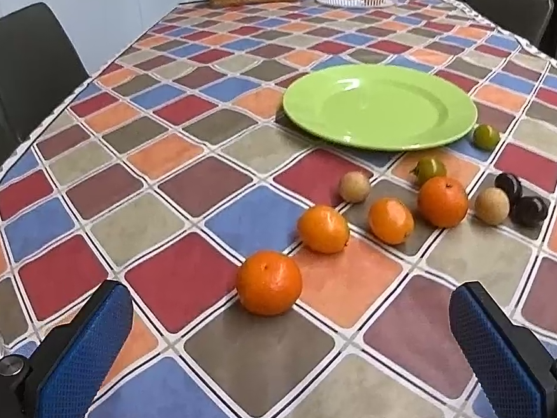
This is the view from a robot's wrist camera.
From the image, the width of the larger orange near (268, 285) is estimated at 38mm.
Looking at the green plate and the larger orange near (268, 285), the camera sits closer to the larger orange.
